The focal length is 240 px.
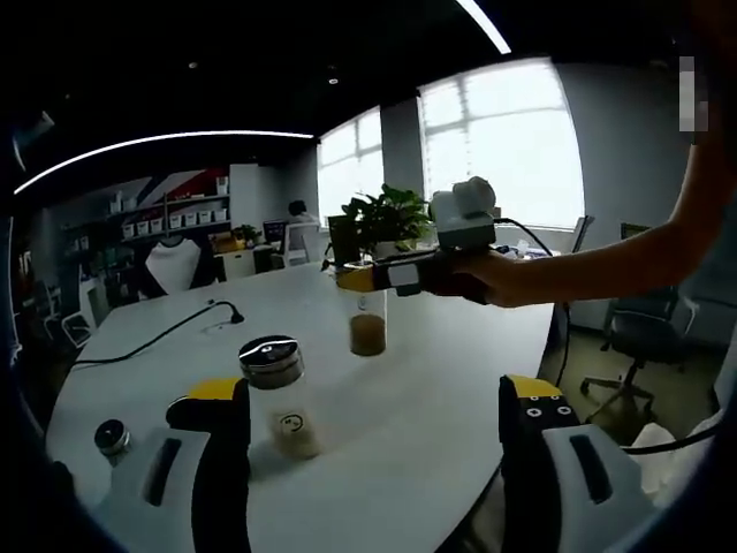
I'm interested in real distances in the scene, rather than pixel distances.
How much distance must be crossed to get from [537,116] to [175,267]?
2.927 metres

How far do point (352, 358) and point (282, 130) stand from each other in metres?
4.072

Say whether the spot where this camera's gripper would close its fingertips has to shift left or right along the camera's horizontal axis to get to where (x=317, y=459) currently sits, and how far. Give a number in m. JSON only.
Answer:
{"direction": "left", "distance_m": 0.055}

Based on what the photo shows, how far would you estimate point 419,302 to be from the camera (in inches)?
24.28

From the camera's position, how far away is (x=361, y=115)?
3.046m

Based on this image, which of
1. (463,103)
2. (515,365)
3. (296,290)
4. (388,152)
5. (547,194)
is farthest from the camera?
(388,152)

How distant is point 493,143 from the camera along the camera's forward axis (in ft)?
6.399

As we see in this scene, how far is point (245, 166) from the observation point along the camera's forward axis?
4.307 meters

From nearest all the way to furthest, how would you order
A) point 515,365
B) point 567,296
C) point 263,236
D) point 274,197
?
point 567,296
point 515,365
point 263,236
point 274,197

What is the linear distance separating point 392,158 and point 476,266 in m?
2.956

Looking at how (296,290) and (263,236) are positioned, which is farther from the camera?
(263,236)

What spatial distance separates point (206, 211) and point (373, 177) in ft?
10.881

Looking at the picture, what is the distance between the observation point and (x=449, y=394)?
270mm

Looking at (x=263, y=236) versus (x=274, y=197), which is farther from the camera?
(x=274, y=197)

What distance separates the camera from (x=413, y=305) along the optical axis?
597 mm

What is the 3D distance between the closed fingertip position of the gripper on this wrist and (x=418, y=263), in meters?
0.137

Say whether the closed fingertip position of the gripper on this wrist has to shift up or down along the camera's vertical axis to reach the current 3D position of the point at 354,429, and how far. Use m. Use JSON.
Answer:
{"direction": "down", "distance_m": 0.118}

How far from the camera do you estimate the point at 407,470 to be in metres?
0.165

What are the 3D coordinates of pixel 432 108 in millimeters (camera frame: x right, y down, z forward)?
(657, -1931, 2308)

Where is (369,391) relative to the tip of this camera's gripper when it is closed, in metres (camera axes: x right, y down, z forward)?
(-0.007, 0.103, 0.167)

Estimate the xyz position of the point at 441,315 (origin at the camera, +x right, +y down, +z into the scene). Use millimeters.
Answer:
(147, 93, 526)

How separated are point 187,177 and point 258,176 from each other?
165.4 cm

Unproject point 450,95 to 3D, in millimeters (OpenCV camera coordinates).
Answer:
(838, -2008, 2085)

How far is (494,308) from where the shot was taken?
53.5 centimetres

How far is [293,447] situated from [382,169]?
3.257m

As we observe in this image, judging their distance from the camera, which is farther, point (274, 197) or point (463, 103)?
point (274, 197)

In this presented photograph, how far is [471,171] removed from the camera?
220.9cm
